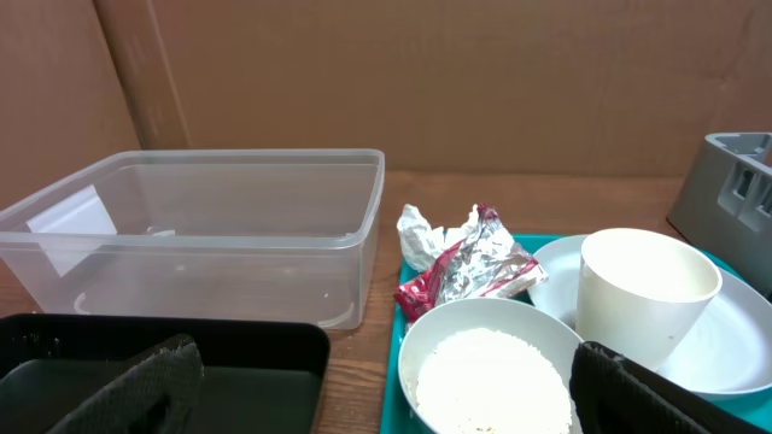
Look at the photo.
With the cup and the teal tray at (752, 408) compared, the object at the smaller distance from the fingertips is the cup.
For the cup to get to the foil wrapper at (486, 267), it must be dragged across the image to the left.
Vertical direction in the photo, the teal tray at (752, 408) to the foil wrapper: up.
